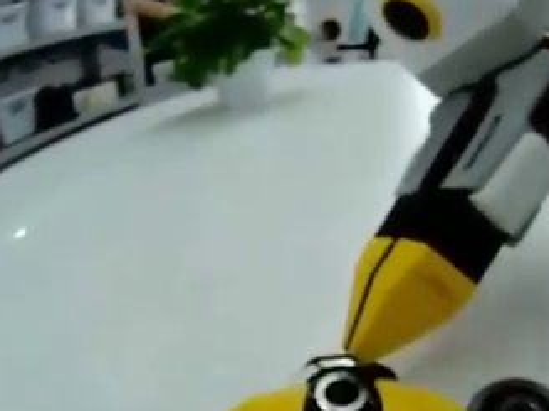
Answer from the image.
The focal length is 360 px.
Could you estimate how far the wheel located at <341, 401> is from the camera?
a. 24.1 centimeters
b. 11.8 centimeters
b
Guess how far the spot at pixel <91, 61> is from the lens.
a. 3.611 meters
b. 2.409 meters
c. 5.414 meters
b
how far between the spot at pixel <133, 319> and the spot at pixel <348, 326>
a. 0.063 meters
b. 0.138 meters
b
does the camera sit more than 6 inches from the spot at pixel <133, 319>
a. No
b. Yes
b
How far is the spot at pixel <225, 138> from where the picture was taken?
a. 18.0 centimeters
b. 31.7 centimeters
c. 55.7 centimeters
c
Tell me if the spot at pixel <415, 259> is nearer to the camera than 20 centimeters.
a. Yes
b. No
a
